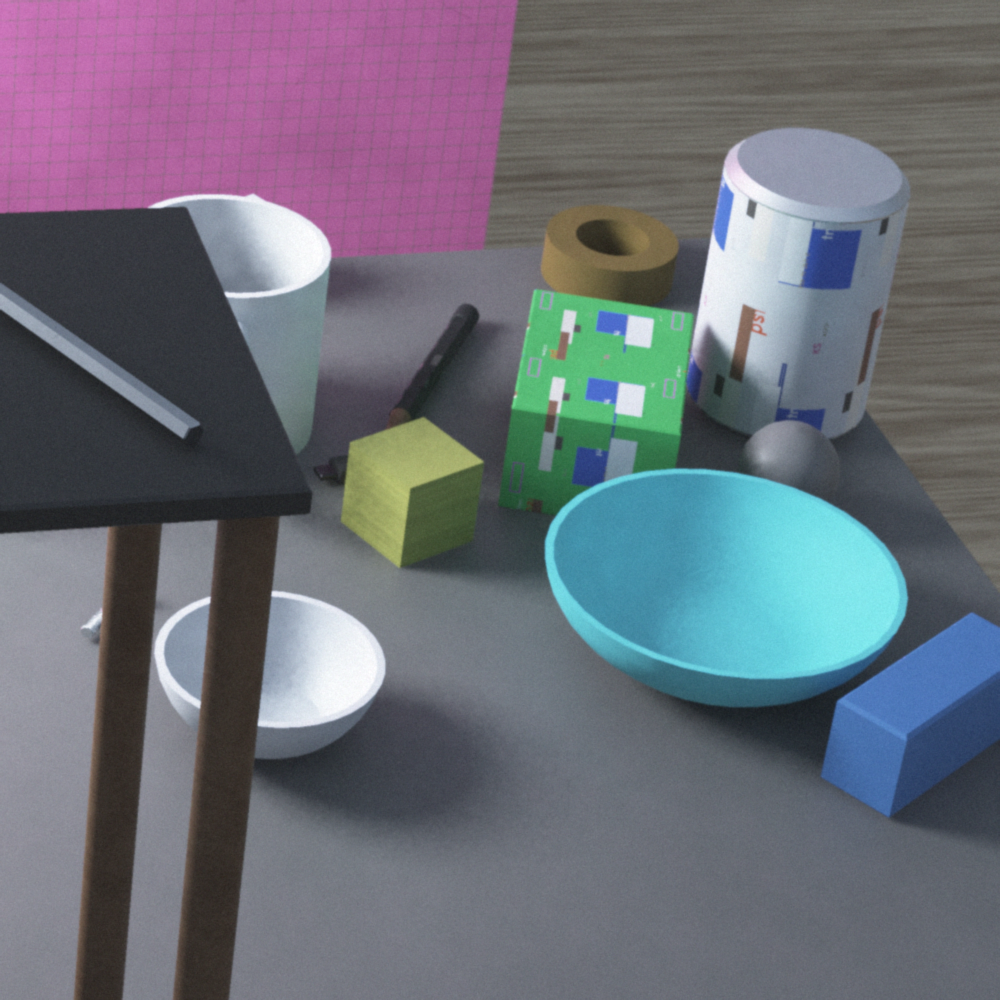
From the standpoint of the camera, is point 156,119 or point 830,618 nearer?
point 830,618

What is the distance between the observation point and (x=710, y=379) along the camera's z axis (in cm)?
140.7

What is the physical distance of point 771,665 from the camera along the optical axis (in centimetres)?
127.3

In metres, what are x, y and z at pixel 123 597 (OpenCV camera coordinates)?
(-0.104, 0.027, 0.963)

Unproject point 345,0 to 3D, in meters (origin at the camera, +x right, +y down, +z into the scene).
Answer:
(-0.080, -0.259, 1.811)

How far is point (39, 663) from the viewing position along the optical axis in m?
1.227

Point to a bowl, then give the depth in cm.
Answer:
(300, 674), 122.8 cm

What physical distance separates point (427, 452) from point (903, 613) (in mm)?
189

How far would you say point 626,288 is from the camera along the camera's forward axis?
148.1cm

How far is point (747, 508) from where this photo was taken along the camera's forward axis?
1.321 metres

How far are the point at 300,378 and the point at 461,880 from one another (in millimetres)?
259

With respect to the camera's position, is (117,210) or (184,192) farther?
(184,192)

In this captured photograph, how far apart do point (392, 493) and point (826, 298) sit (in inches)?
7.84

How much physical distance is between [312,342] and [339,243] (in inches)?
22.16

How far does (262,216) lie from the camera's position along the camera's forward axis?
1.363 meters

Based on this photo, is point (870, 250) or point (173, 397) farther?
point (870, 250)

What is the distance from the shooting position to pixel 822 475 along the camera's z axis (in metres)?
1.340

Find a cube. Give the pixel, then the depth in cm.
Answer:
(411,492), 128.6 cm

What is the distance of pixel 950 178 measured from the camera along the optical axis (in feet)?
10.811
